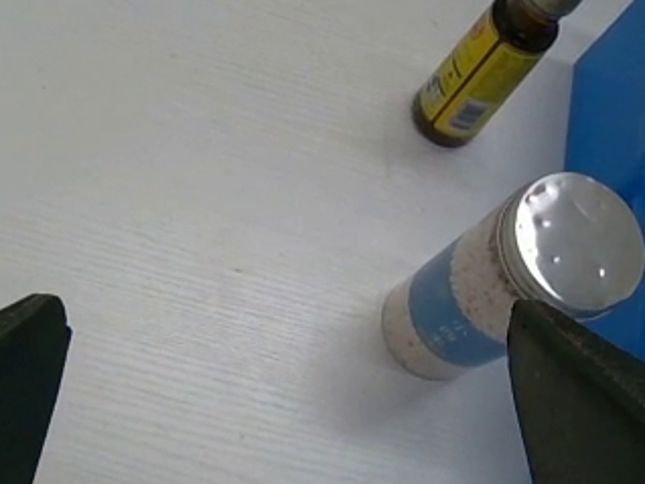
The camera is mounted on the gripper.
camera range to the spot at pixel (522, 231): 30.3 cm
shallower of the cylinder at (520, 270) and the spot at pixel (138, 454): the cylinder at (520, 270)
distance camera to the amber bottle at (489, 67): 41.0 cm
camera depth of the spot at pixel (351, 422): 41.2 cm
farther object (the spot at pixel (538, 318) | the spot at pixel (414, 345)): the spot at pixel (414, 345)
lens-to-spot at pixel (195, 179) distance: 43.5 cm
the spot at pixel (579, 304) depth value: 29.7 cm
range the cylinder at (520, 270) to the amber bottle at (489, 67): 14.8 cm
